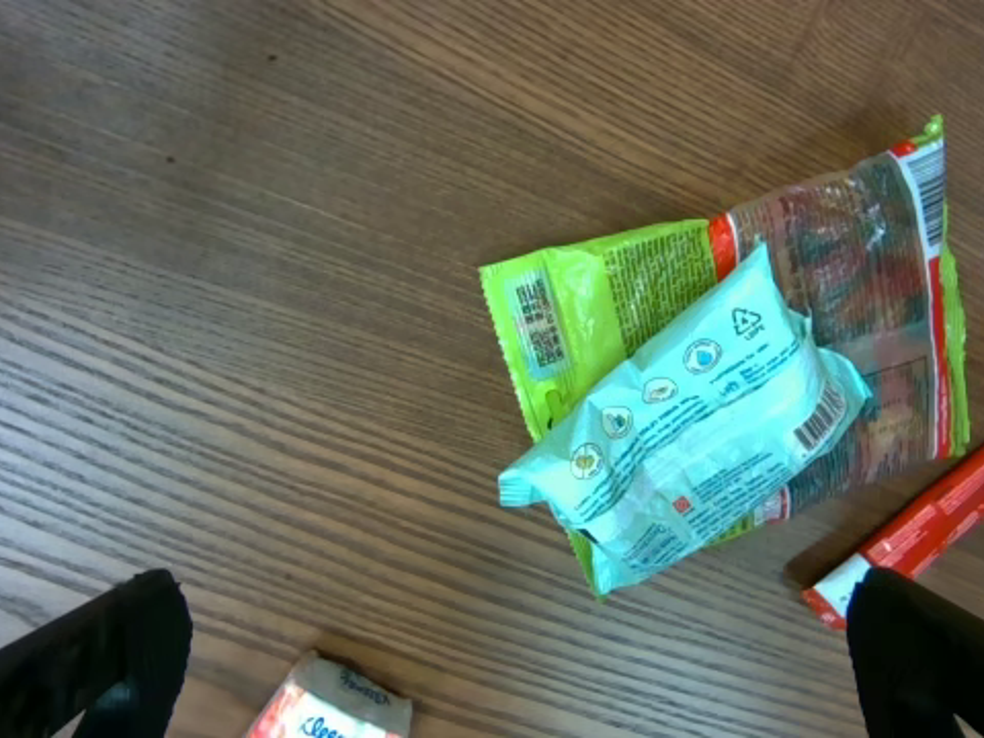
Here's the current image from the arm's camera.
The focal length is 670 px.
> Which half of the photo, left or right, would you crop off to keep the red-and-white packet at (956, 503)?
left
> Panning which way, right or left, would be sensible if you want the red-and-white packet at (956, 503) centred in the shot?
right
